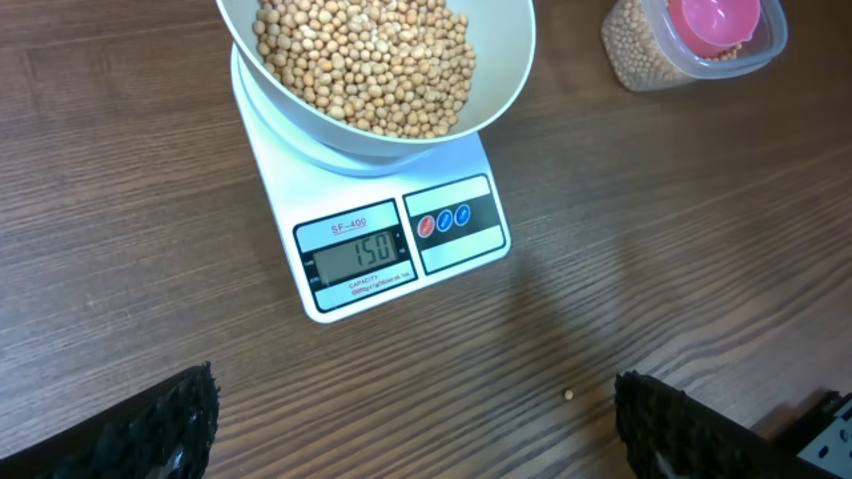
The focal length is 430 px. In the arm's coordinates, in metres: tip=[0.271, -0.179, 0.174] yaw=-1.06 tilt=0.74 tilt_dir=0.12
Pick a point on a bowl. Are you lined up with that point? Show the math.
Bowl: pixel (513, 80)
Where the gripper would land, going straight down: (324, 355)
Gap right in the image ≈ 0.081 m
Gap up in the image ≈ 0.149 m
Image right, in the arm's axes = (cos(yaw), sin(yaw)) = (cos(-1.06), sin(-1.06)) = (0.489, -0.872)
Image up, in the arm's axes = (-sin(yaw), cos(yaw)) = (0.872, 0.489)
Move = gap right × image right + gap up × image up = 0.081 × (0.489, -0.872) + 0.149 × (0.872, 0.489) = (0.170, 0.002) m
Goal = tip + move = (0.271, -0.179) + (0.170, 0.002) = (0.441, -0.177) m
Length of the move = √(0.170² + 0.002²) = 0.170 m
Lined up (within 0.02 m)? 0.170 ≥ 0.02, so no
